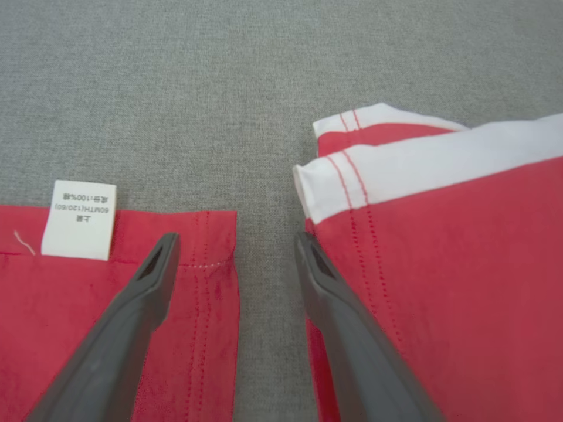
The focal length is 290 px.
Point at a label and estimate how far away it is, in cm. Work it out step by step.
Location: (78, 233)
Opposite edges: (75, 257), (83, 182)
Apparent size = sqrt((83 - 75)**2 + (257 - 182)**2) = 75 px
Actual size ~ 3.1 cm
Distance = focal length * actual size / apparent size = 290 * 3.1 / 75 = 12.0 cm
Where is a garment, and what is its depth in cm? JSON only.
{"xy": [464, 223], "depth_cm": 9.0}
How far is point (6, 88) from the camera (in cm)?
15.6
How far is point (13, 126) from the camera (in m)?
0.147
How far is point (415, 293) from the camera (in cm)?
8.8
